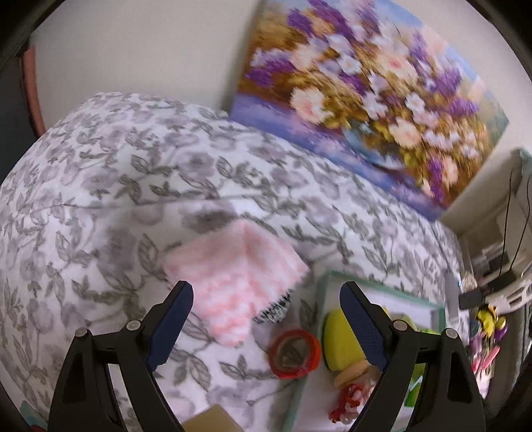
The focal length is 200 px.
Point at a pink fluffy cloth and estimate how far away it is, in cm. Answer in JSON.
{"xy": [235, 276], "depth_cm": 17.4}
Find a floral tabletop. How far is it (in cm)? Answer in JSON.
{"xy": [116, 186], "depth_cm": 24.7}
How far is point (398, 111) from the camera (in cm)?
28.4
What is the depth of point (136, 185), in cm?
25.8
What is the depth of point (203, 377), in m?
0.17
